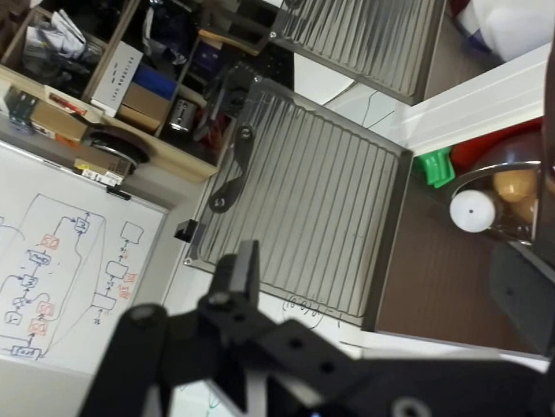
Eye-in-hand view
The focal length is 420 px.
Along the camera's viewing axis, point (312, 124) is 45.2 centimetres out.
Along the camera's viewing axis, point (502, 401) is 8.2 centimetres out.
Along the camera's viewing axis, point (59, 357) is 258.9 centimetres out.
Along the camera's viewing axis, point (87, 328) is 265.2 centimetres out.
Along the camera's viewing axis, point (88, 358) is 265.6 centimetres out.
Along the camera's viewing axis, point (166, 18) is 218.6 centimetres out.
